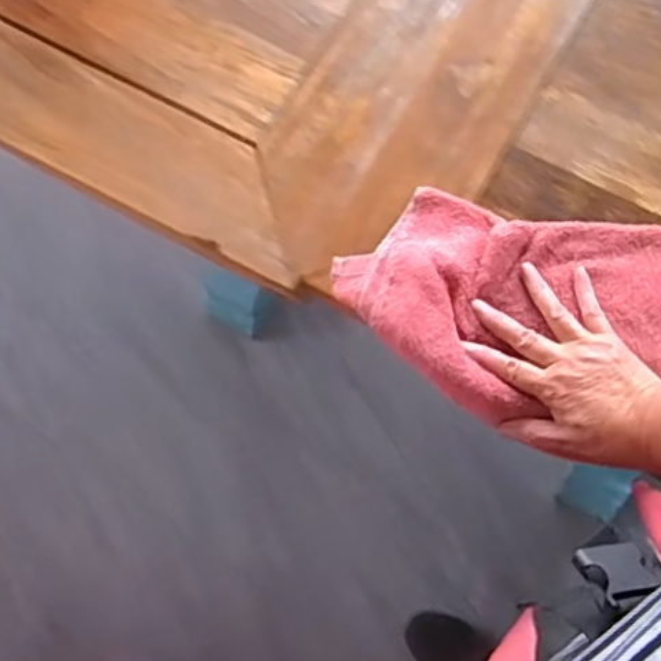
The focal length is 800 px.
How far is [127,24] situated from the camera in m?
0.861

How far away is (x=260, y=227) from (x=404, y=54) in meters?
0.233

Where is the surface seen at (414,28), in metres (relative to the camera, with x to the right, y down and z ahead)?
(0.091, -0.312, 0.817)

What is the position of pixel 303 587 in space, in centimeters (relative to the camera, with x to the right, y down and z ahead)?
(-4.2, 48.8, 154.0)

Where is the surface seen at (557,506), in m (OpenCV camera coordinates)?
(0.443, 0.340, 1.489)

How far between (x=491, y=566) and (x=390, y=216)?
98.0cm

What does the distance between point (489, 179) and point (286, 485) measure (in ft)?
3.181

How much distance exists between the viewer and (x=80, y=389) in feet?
5.603

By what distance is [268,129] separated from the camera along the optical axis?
804 millimetres

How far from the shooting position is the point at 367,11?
0.831 meters

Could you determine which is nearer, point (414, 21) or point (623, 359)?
point (623, 359)

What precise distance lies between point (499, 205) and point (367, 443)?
0.910 meters

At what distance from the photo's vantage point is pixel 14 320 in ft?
5.771

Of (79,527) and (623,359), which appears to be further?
(79,527)

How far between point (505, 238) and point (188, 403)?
108.6 centimetres

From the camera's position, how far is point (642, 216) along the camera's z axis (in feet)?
2.368

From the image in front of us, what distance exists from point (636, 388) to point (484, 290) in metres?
0.160

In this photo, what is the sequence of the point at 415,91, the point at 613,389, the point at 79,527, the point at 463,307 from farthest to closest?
the point at 79,527
the point at 415,91
the point at 463,307
the point at 613,389

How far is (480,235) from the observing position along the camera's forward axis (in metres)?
0.706

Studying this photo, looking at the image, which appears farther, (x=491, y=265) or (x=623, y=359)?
(x=491, y=265)

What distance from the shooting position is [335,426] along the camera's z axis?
1.584 meters

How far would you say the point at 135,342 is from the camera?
1.715 m

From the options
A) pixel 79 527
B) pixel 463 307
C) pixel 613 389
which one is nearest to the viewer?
pixel 613 389
